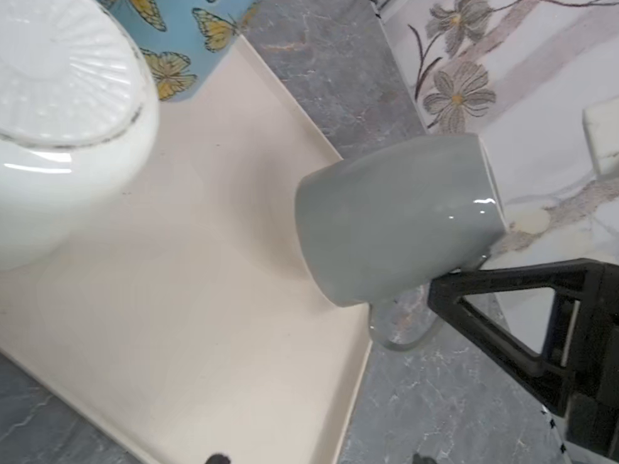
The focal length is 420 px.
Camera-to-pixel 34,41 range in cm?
Estimated at 13.8 cm.
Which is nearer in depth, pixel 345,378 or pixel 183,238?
It looks like pixel 183,238 is nearer.
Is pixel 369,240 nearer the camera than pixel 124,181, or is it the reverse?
Looks like pixel 124,181.
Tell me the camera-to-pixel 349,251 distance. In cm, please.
I'd estimate 22.1 cm.
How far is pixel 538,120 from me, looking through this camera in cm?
Depth: 56.4 cm.
